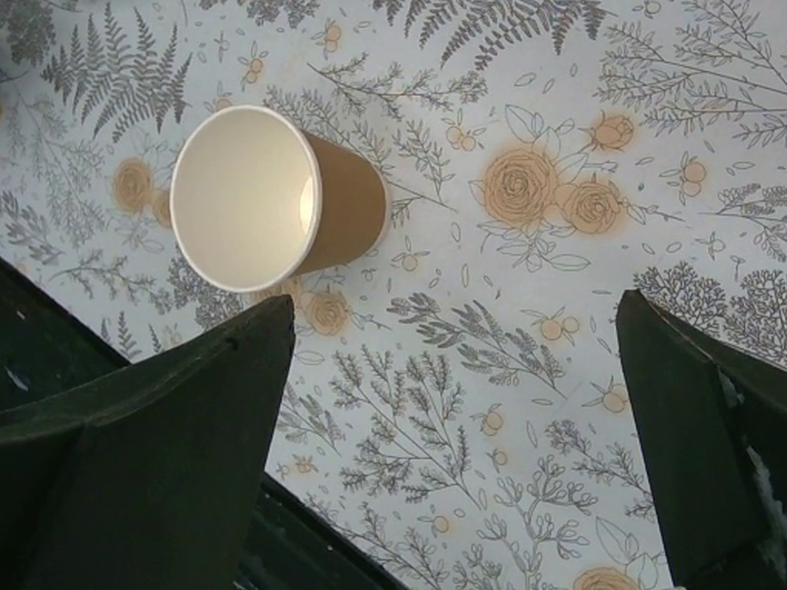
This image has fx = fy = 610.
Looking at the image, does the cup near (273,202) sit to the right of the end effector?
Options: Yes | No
No

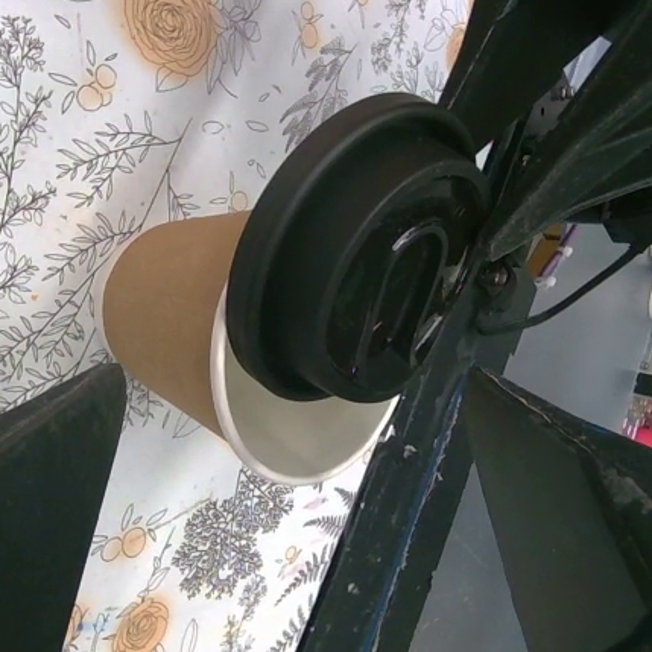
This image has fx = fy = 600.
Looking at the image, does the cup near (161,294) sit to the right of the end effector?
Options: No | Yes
No

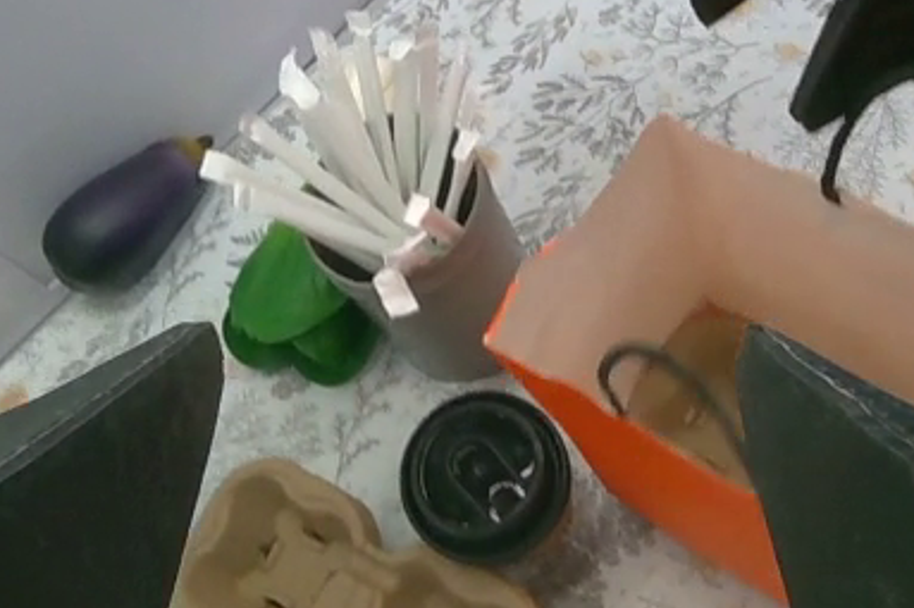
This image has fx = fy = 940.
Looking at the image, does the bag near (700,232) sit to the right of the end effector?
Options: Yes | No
Yes

